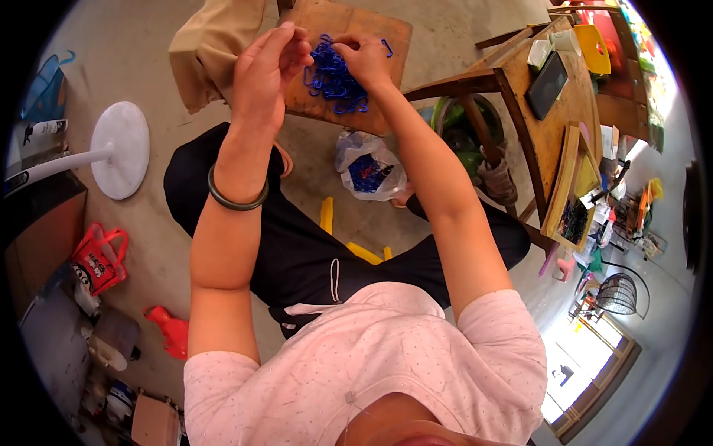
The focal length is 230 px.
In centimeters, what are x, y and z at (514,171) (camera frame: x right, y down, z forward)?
(88.6, -25.9, 100.7)

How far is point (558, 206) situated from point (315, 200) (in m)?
0.734

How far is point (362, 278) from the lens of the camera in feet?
1.343

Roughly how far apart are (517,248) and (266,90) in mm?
683

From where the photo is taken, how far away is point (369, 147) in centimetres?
53.9

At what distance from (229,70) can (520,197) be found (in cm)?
138.5

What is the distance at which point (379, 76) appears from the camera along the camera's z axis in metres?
0.288

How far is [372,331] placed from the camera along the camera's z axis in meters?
0.239

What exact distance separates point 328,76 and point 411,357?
1.561 feet

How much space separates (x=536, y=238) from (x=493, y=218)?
6.18 inches

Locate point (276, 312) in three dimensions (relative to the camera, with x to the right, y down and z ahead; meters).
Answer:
(-0.142, 0.176, 0.383)

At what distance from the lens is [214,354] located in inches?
6.76

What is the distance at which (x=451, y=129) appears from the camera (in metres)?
0.685

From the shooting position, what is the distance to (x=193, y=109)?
0.201 metres

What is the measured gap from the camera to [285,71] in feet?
0.706

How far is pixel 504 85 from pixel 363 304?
1.523 ft

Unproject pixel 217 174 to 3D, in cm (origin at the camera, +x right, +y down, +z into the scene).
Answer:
(-13.7, -4.4, 19.8)

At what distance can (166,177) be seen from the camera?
238mm
